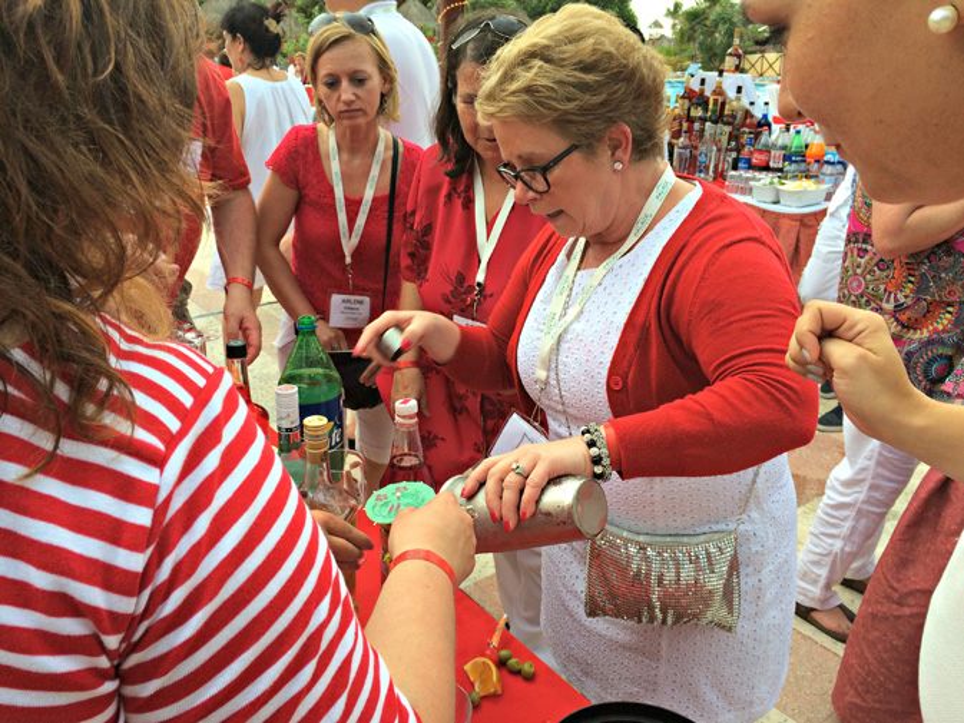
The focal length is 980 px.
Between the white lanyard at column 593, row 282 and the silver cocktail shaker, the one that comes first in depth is the silver cocktail shaker.
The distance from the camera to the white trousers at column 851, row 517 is 1.93 m.
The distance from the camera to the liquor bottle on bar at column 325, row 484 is 1.17 m.
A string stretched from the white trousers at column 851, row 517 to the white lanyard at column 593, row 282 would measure 0.96 m.
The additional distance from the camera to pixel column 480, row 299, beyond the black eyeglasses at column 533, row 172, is 0.41 m.
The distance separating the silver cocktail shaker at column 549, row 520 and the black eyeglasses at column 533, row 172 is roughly 0.47 m.
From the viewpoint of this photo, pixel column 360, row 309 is 2.09 m away.
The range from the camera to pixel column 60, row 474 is 0.69 m.
